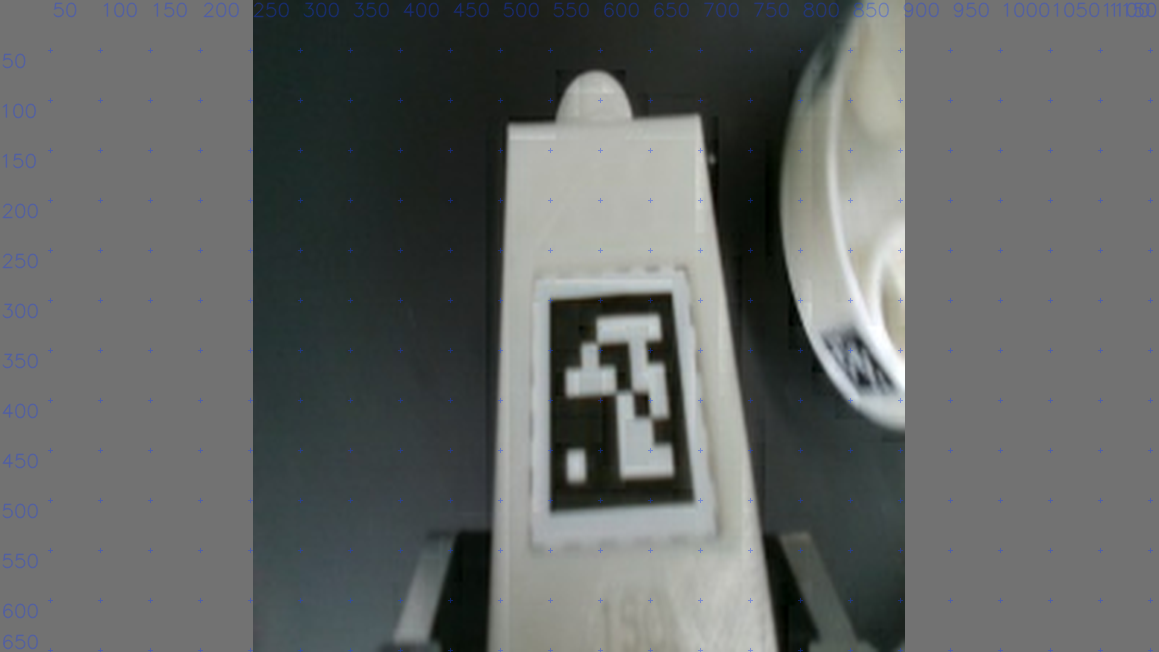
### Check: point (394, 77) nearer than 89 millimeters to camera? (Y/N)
N

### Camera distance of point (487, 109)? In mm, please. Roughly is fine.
It's 184 millimeters away.

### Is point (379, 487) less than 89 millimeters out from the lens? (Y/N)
N

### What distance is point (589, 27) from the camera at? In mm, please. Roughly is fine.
Depth: 191 millimeters.

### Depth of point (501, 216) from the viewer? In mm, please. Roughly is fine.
Roughly 181 millimeters.

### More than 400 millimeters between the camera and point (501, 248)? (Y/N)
N

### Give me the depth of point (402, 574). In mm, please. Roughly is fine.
It's 167 millimeters away.

